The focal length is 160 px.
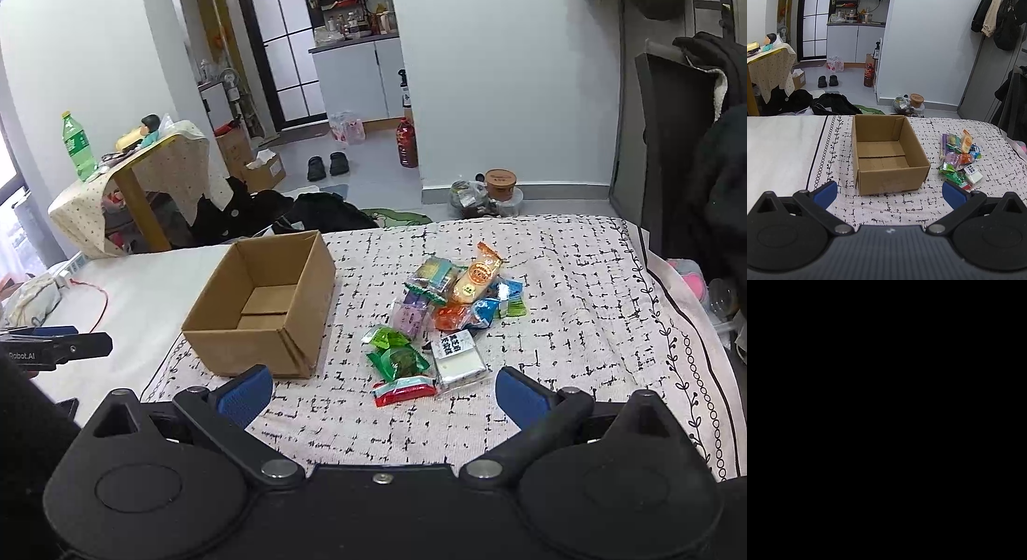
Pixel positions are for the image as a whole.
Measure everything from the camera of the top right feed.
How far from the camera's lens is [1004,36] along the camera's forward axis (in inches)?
30.97

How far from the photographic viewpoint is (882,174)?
310mm

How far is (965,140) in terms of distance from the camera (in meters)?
0.51

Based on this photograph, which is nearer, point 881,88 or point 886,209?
point 886,209

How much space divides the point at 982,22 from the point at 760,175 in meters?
1.70

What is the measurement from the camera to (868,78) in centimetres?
180.1

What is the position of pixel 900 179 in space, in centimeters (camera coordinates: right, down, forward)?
(2.7, 8.2, 33.1)

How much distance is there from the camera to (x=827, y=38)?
6.653 feet

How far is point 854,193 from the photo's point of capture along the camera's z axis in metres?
0.37

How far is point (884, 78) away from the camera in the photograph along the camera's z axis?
148.7 cm

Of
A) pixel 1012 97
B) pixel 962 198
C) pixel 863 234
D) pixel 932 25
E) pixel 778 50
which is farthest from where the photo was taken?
pixel 932 25

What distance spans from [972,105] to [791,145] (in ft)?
5.30

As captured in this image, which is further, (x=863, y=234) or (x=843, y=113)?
(x=843, y=113)

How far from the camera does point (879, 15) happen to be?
217.7cm

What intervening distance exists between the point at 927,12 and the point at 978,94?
3.020ft

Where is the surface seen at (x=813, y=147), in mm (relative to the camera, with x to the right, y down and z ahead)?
(-232, 21, 466)

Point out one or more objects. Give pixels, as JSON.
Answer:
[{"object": "covered side table", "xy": [756, 64]}]

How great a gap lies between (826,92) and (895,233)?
6.160 ft
